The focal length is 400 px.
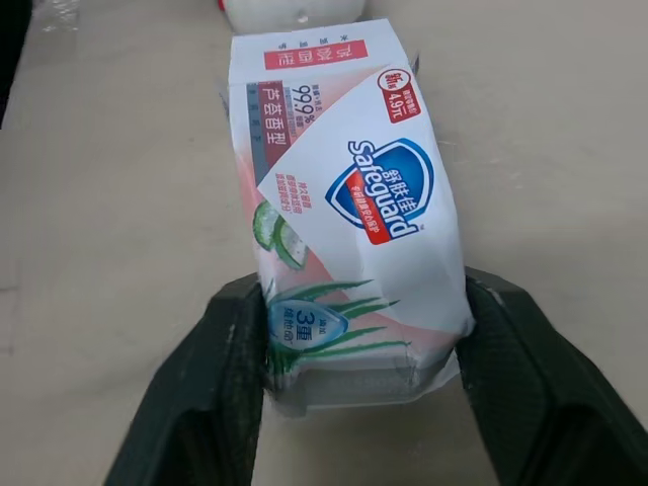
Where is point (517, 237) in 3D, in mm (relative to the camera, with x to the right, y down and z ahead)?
(61, -2, 126)

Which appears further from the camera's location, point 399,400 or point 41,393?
point 41,393

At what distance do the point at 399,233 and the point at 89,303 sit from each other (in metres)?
0.103

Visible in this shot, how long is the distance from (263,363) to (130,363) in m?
0.056

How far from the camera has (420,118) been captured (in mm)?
110

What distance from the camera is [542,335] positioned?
0.067m

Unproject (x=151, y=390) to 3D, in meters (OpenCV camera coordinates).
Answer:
(-0.029, 0.024, 0.064)

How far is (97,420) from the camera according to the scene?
109mm

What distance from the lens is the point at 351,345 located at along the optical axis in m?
0.081

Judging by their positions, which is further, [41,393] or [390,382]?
[41,393]

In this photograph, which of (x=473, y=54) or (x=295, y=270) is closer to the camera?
(x=295, y=270)

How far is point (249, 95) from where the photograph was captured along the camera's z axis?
0.116 m

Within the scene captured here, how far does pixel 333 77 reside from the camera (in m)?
0.120

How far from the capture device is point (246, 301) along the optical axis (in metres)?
0.078

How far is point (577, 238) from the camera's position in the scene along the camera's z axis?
0.415ft

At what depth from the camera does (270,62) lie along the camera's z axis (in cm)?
12.6

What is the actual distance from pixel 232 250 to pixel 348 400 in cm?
6.5

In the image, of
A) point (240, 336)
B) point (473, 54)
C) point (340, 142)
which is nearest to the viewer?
point (240, 336)

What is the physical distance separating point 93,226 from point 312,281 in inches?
3.95

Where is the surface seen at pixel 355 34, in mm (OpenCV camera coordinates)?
(10, -71, 133)

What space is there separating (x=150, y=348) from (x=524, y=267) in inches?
4.53

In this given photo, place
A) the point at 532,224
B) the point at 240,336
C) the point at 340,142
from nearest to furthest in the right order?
the point at 240,336
the point at 340,142
the point at 532,224

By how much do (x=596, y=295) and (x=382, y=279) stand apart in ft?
0.243
